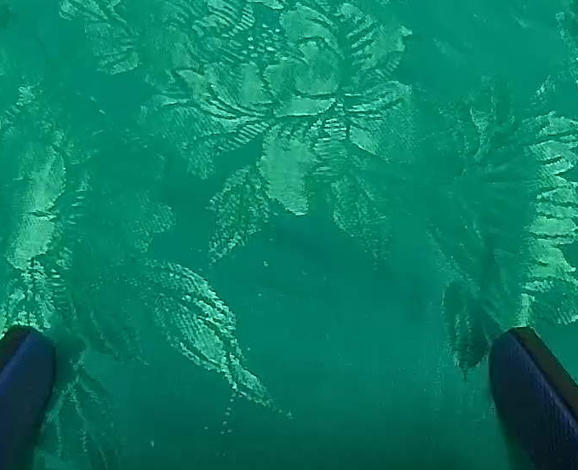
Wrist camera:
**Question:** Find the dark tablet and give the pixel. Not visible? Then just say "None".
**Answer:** None

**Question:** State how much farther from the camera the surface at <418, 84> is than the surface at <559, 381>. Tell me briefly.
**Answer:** It's 4.2 cm farther away.

